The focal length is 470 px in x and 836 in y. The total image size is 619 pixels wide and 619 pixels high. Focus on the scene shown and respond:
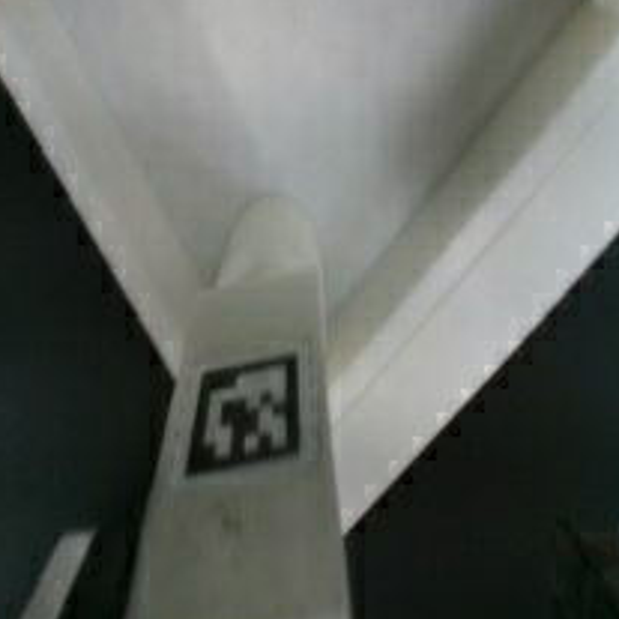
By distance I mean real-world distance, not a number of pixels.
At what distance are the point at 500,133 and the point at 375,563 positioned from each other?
0.105 meters

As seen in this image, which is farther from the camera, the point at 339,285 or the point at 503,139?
the point at 339,285

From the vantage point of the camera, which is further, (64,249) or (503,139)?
(64,249)

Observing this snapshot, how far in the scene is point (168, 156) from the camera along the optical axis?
0.147m

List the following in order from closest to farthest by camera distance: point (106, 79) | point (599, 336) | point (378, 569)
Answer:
point (106, 79) → point (599, 336) → point (378, 569)

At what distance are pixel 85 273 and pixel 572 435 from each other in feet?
0.582

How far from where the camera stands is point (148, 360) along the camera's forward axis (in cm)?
16.7

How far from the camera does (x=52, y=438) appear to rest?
6.83 inches

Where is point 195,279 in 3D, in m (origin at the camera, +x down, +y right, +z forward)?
(-0.005, -0.037, 0.153)

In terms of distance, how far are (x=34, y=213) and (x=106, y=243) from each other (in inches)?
1.75

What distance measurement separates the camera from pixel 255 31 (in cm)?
13.9

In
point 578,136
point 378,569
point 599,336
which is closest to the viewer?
point 578,136

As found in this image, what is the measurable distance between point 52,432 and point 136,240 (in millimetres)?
72

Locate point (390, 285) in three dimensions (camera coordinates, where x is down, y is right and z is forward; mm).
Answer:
(-4, 24, 142)

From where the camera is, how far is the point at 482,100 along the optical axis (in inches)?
5.65

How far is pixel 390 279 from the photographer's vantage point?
144mm

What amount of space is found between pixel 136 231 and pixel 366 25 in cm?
7.4

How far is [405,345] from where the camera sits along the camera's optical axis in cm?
13.5

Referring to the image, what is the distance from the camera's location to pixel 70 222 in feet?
0.507

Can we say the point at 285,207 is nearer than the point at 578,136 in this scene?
No

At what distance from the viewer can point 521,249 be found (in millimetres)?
129

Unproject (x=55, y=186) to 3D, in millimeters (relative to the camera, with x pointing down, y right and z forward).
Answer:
(-22, -80, 152)

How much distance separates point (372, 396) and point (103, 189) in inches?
3.16
